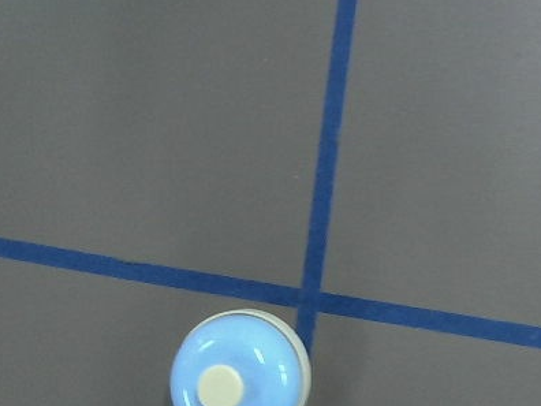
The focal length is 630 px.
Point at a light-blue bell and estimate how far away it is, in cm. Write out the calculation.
Location: (239, 384)
Edge pixels: (171, 380), (309, 380)
Size in the image = 309 − 171 = 138 px
Actual size ≈ 6.2 cm
Depth = focal length × actual size ÷ size in the image = 630 × 6.2 ÷ 138 = 28.3 cm
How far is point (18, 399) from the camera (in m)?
0.32
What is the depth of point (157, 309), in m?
0.32
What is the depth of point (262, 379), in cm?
27.3
